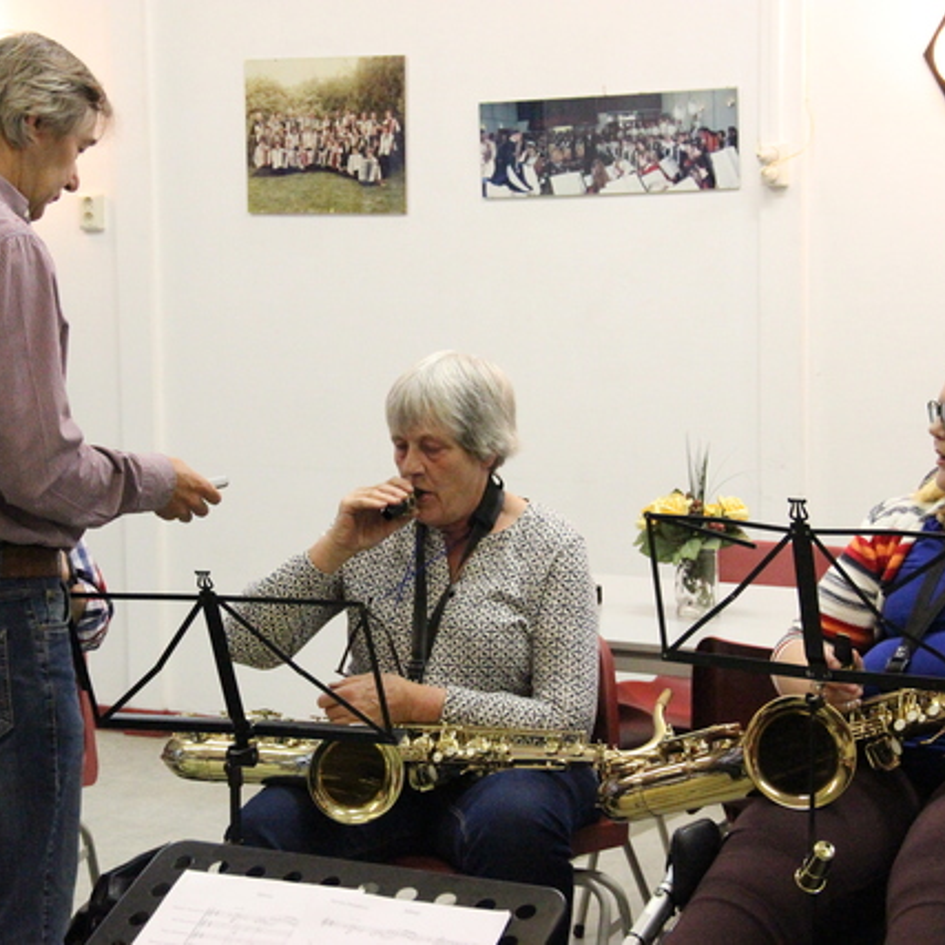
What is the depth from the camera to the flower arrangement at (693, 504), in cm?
333.6
